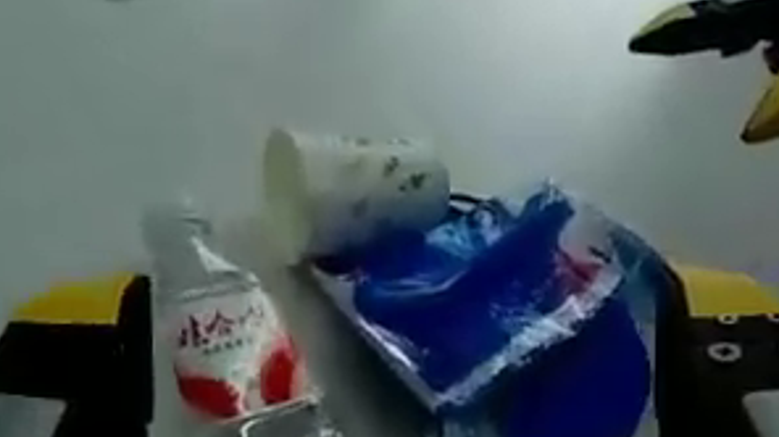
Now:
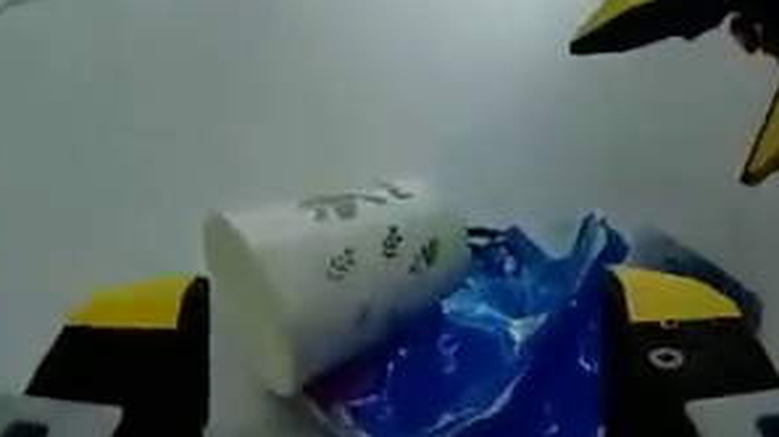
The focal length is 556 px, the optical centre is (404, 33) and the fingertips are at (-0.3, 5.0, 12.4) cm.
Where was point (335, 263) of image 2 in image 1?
[348, 169]
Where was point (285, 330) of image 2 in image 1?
[304, 206]
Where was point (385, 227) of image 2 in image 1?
[388, 156]
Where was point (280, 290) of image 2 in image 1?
[307, 177]
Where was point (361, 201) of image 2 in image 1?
[377, 140]
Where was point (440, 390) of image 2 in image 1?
[407, 273]
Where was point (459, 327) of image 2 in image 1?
[435, 248]
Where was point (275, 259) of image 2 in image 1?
[310, 155]
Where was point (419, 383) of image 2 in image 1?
[393, 267]
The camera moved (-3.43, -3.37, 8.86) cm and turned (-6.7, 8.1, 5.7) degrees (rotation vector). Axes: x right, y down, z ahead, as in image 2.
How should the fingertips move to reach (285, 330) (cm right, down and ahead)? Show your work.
Match in image 1: (304, 206)
Lens distortion: too large to triangulate
Depth by eye ≈ 14.0 cm
Right of the camera ≈ -3.4 cm
Down from the camera ≈ 8.5 cm
Offset = (right, down, depth) − fingertips = (-3.4, 8.5, 14.0) − (-0.3, 5.0, 12.4) = (-3.1, 3.5, 1.6) cm
Between the fingers? no
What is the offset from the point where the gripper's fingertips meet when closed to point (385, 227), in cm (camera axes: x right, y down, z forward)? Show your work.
Match in image 1: (388, 156)
Lens distortion: small
Without the rotation = (388, 156) rotated by (6.7, -8.1, -5.7) degrees = (319, 95)
Shift in y = 95 − 227 = -132 px
Pixels from centre = 95 − 33 = 62 px
Depth = (focal length × move down − pixels from centre × move ahead) / shift = (556 × (-3.37) − 62 × 8.86) / (-132) = (-1873.72 − 549.32) / (-132) = -2423.04 / (-132) = 18.4 cm
Right of the camera ≈ -0.6 cm
Down from the camera ≈ 6.7 cm
Offset = (right, down, depth) − fingertips = (-0.6, 6.7, 18.4) − (-0.3, 5.0, 12.4) = (-0.3, 1.7, 6.0) cm
Between the fingers? no
